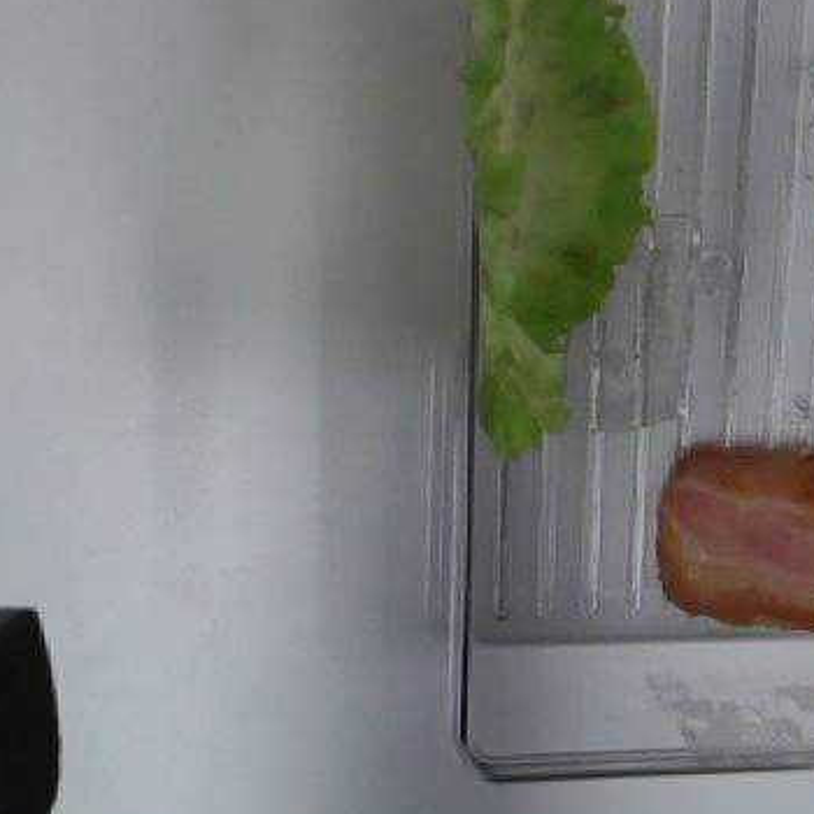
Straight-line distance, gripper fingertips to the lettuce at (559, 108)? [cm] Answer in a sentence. Measured at the fingertips, my distance to the lettuce at (559, 108) is 16.0 cm.
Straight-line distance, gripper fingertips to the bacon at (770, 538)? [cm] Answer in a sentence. Measured at the fingertips, my distance to the bacon at (770, 538) is 18.0 cm.
